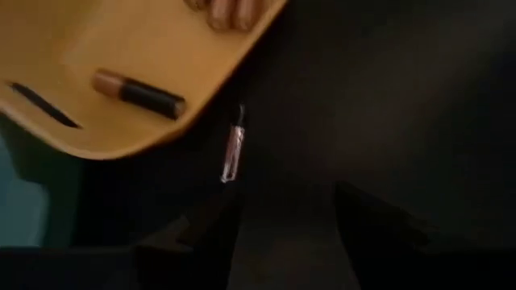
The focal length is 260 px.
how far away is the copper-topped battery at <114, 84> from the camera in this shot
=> 13.7 centimetres.
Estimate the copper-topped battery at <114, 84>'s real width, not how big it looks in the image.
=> 1.2 centimetres.
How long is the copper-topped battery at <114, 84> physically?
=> 5.2 centimetres.
